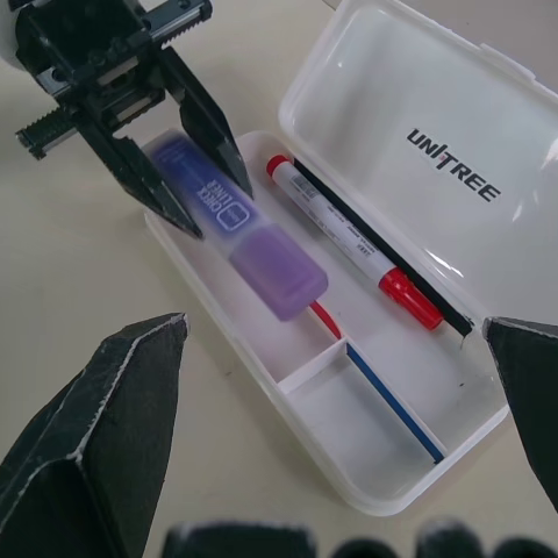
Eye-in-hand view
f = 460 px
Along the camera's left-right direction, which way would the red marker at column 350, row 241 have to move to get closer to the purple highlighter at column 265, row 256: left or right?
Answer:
Left
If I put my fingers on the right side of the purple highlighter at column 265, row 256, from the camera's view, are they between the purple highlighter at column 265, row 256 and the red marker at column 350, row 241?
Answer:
Yes
